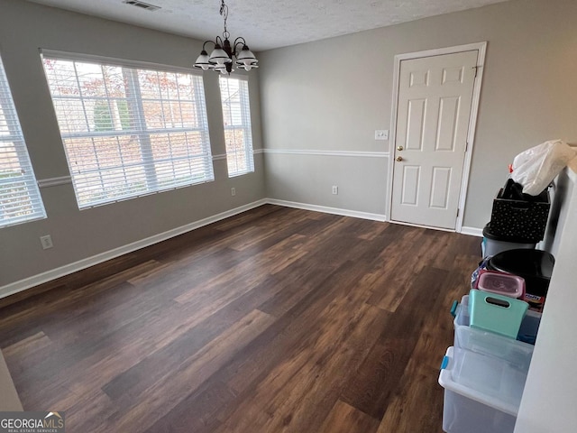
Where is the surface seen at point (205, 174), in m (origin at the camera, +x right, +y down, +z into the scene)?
(-1.18, -0.59, 4.23)

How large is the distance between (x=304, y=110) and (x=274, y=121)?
1.97 feet

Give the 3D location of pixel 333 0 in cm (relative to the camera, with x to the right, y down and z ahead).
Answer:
(40, -195, 270)

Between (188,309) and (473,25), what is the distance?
152 inches

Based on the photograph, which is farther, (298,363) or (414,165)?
(414,165)

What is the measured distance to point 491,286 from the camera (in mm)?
1484

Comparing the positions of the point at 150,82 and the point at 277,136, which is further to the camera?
the point at 277,136

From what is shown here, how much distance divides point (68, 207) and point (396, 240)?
3.51 m

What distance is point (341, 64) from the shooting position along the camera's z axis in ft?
13.0

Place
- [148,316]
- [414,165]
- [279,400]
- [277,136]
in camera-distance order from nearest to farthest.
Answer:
1. [279,400]
2. [148,316]
3. [414,165]
4. [277,136]

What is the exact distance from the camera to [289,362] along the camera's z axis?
5.89ft

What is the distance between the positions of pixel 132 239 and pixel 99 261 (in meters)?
0.41

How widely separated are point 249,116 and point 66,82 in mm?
2472

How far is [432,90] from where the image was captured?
135 inches

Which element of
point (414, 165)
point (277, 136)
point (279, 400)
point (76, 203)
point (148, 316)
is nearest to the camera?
point (279, 400)

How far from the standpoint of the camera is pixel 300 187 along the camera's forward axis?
491 cm

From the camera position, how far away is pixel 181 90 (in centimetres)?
375

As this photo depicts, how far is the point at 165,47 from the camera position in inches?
138

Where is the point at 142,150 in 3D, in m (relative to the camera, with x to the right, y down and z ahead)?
(-1.69, -0.77, 3.47)

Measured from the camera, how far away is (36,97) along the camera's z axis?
261cm

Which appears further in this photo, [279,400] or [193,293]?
[193,293]

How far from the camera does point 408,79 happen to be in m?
3.54

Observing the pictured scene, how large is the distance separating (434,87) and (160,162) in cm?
335
